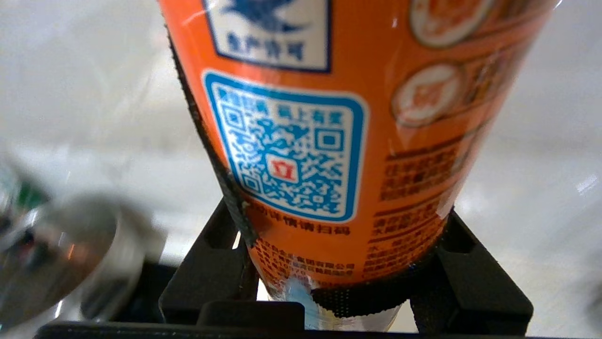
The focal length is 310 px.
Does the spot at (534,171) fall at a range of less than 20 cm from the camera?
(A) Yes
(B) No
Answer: (B) No
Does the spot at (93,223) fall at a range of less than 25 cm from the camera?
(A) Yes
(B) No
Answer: (B) No
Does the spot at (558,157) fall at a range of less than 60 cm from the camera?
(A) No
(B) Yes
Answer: (B) Yes
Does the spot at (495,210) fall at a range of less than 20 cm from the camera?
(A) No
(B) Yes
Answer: (A) No
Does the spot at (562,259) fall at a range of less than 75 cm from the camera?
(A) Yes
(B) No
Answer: (A) Yes
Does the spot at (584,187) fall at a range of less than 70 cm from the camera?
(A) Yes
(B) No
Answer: (A) Yes
